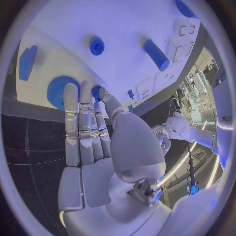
Input: distance from camera to the blue cylinder at <156, 53>? No need to be exact. Spell it out.
Output: fifty-six millimetres
Input: distance from camera to the small blue knob at <96, 45>? No need to be exact. Spell it out.
Output: forty-three millimetres
Input: distance from camera to the point at <107, 57>? No need to be exact. Spell it out.
Output: sixty-nine millimetres
Input: distance from camera to the blue gear at <58, 89>? No need to be exact. Spell it out.
Output: sixty-eight millimetres
Input: distance from camera to the point at <61, 96>? No need to be exact. Spell it out.
Output: seventy-five millimetres
Input: distance from camera to the point at <79, 76>? No need to be exact. Spell it out.
Output: eighty-seven millimetres
Input: distance from camera to the point at <139, 53>? No need to be exact. Spell it out.
Output: seventy-seven millimetres
Input: Estimate the camera's range to the point at <103, 70>. No need to be exact. Spell it out.
Output: eighty-five millimetres
